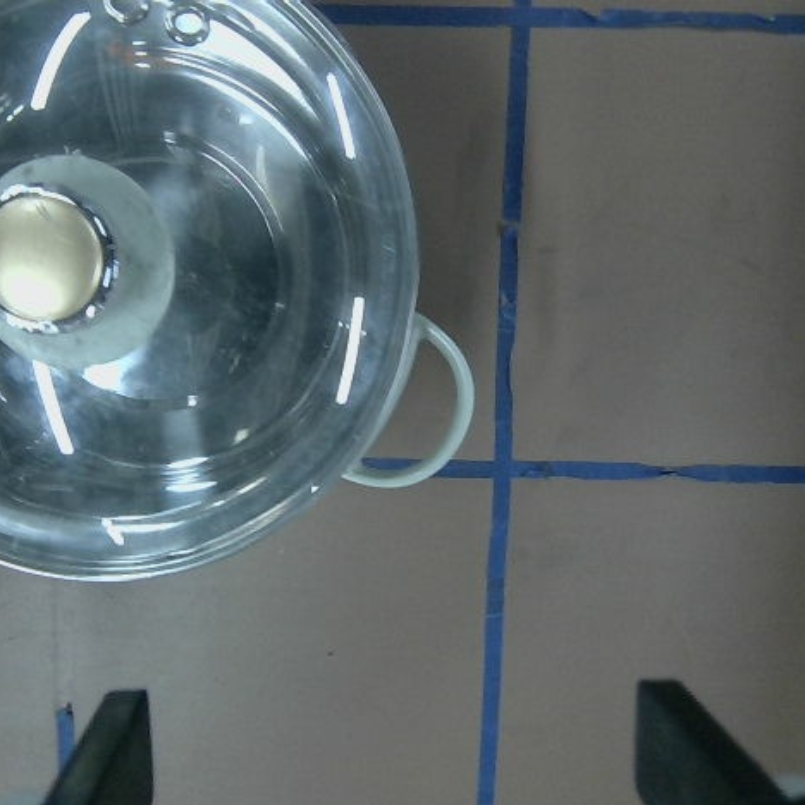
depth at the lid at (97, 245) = 242 millimetres
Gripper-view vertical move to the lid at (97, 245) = up
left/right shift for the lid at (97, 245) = left: 83 millimetres
